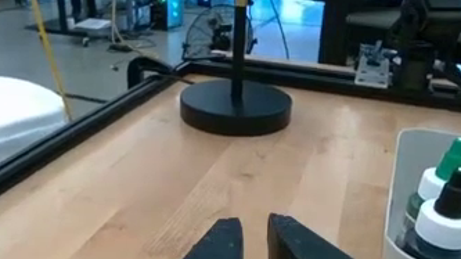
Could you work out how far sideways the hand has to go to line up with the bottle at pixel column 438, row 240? right by 108 millimetres
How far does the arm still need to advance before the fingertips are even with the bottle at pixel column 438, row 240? about 106 millimetres
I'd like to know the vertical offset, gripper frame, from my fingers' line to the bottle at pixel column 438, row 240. down by 69 millimetres
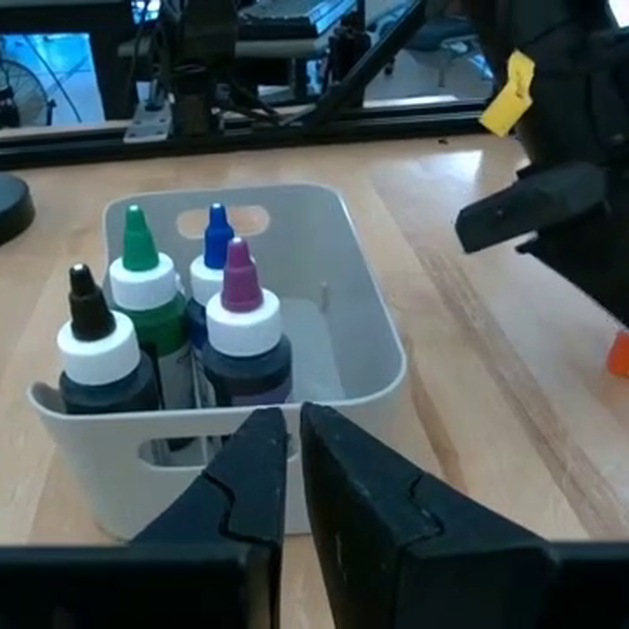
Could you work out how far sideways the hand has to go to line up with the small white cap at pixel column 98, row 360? left by 58 millimetres
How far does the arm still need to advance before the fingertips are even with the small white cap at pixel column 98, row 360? about 85 millimetres
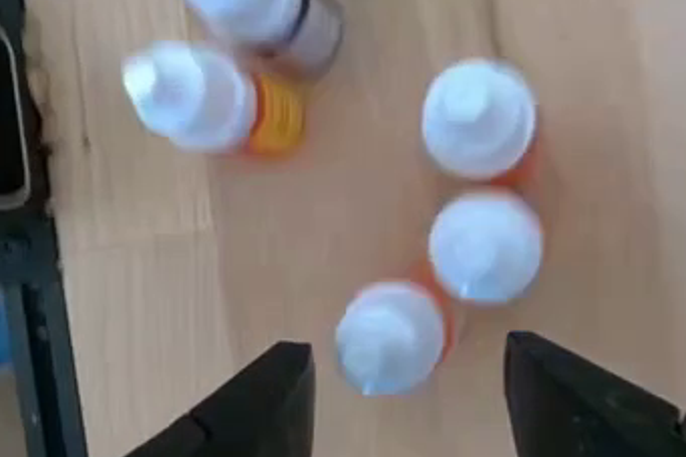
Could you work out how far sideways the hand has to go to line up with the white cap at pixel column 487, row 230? right by 10 millimetres
